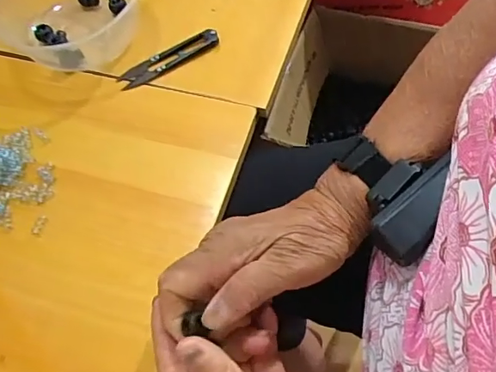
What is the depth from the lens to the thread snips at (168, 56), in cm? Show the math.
Edge pixels: (118, 81), (216, 30)
Real size parallel to the image plane ≈ 10.5 cm
Size in pixels = √((216 - 118)² + (81 - 30)²) = 110 px
Focal length ≈ 490 px
Distance from the camera = focal length · real size / size in pixels = 490 · 10.5 / 110 = 46.8 cm
